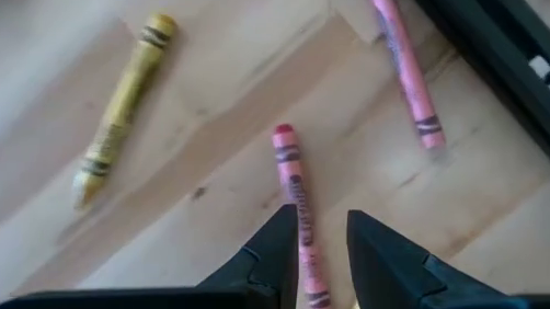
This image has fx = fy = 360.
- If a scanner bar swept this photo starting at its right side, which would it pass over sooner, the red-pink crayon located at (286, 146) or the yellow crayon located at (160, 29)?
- the red-pink crayon
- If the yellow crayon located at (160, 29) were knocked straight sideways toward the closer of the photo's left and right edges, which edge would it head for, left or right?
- left
